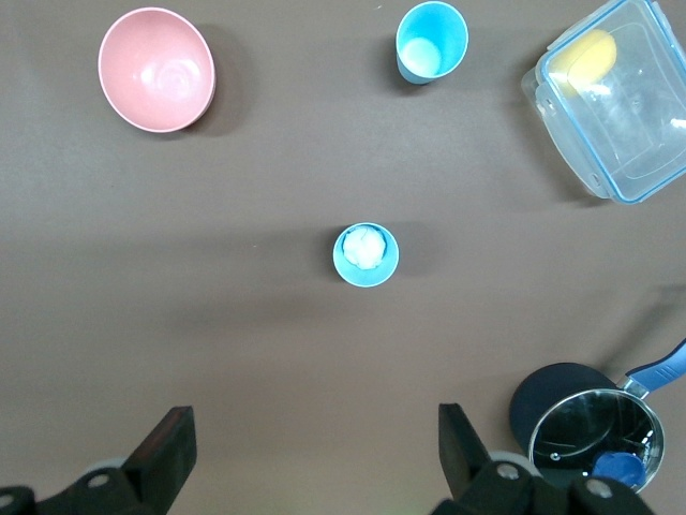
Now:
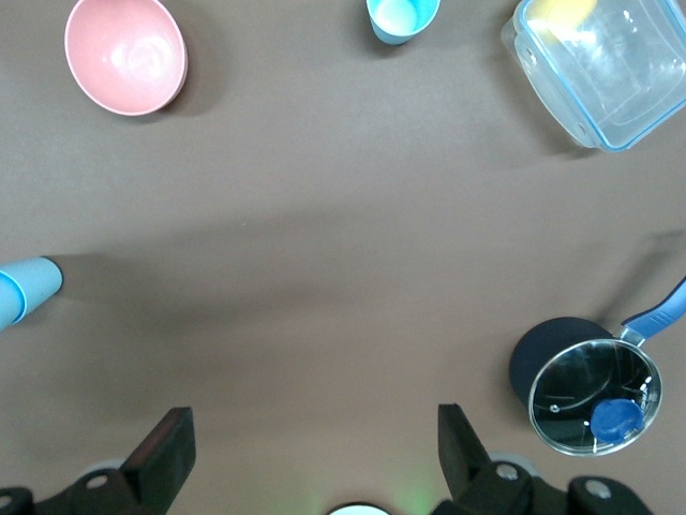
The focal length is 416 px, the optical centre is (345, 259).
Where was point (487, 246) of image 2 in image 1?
[495, 286]
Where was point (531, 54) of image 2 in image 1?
[550, 103]
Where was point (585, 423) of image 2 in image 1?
[584, 473]
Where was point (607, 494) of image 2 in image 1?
on the gripper
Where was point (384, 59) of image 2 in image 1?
[407, 97]
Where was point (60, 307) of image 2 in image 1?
[61, 315]
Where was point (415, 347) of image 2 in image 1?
[416, 382]
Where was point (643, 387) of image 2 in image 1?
[645, 441]
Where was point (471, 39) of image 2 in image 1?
[492, 84]
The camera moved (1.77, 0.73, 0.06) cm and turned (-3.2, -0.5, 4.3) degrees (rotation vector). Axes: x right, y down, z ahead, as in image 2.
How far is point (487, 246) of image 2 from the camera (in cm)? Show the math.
In image 1: (495, 286)
Lens distortion: small
With the camera's turn undone = (495, 286) rotated by (3.2, 0.5, -4.3) degrees = (500, 251)
Shift in x = 500 − 487 = 13 px
Pixels from centre = 500 − 345 = 155 px
Depth = (focal length × move right − pixels from centre × move ahead) ÷ shift = (416 × 1.77 − 155 × 0.06) ÷ 13 = (736.32 − 9.3) ÷ 13 = 727.02 ÷ 13 = 55.9 cm
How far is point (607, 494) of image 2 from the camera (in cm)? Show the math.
In image 1: it moves with the camera, so can't triangulate
Depth ≈ 9.2 cm
